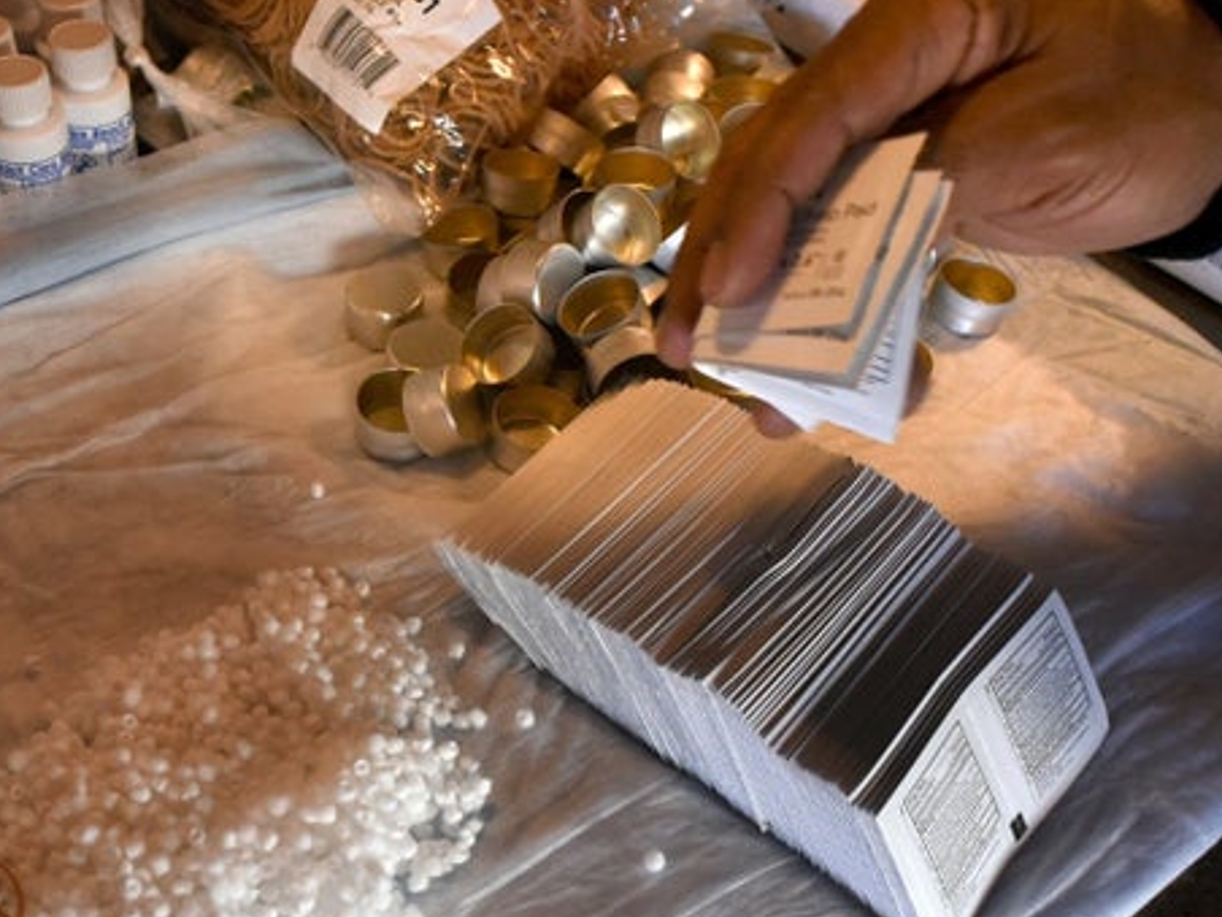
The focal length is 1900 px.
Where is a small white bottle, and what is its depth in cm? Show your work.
Position in the image: (93, 93)
Edges: (77, 20), (109, 163)
Span in the image = √((109 - 77)² + (163 - 20)²) = 147 px
Actual span ≈ 4.7 cm
Depth = focal length · actual span / span in the image = 1900 · 4.7 / 147 = 60.7 cm
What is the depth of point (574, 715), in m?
0.529
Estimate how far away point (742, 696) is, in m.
0.467
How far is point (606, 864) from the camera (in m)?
0.498
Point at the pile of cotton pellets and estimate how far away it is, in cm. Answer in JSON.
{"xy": [209, 823], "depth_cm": 49.4}
